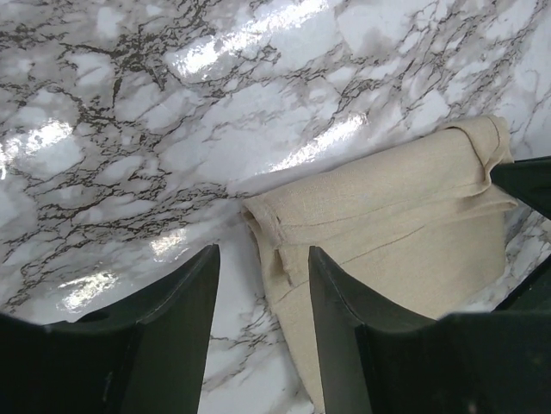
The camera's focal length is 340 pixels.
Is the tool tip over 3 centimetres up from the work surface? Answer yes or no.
Yes
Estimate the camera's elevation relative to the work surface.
20.2 centimetres
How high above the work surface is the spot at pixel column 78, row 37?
0.0 centimetres
